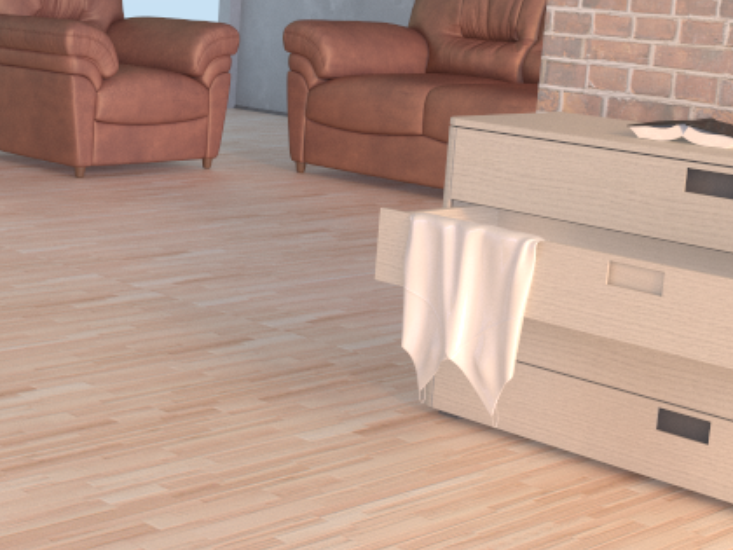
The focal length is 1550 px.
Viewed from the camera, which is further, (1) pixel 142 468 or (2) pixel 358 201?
(2) pixel 358 201

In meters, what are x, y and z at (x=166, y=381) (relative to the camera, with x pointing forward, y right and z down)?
(3.31, -0.43, 0.23)

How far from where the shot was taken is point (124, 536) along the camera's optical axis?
241cm

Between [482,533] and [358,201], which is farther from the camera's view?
[358,201]

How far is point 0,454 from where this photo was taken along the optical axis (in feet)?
8.97

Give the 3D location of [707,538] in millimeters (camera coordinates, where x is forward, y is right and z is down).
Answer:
(2655, 559, 437)

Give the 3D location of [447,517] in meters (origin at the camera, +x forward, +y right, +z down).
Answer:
(2.64, 0.13, 0.41)

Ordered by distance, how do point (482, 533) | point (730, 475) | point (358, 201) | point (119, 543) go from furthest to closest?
point (358, 201) > point (730, 475) > point (482, 533) > point (119, 543)

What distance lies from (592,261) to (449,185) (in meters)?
0.53

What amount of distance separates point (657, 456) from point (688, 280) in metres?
0.45

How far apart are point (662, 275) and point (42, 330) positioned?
164 cm

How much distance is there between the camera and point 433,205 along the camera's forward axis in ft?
20.0

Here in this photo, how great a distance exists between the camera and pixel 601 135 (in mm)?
2959

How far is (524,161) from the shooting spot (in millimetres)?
3003

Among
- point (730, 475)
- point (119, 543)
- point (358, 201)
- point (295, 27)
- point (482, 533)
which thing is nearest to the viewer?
point (119, 543)

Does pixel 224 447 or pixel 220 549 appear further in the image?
pixel 224 447

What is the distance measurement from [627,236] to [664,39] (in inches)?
20.0

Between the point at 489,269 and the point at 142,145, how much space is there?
3.71 metres

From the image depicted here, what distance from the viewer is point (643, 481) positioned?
9.60 ft

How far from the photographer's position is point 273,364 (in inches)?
139

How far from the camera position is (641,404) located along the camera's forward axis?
9.47 feet

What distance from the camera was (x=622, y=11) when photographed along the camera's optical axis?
3.36 meters

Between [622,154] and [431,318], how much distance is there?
1.48 feet
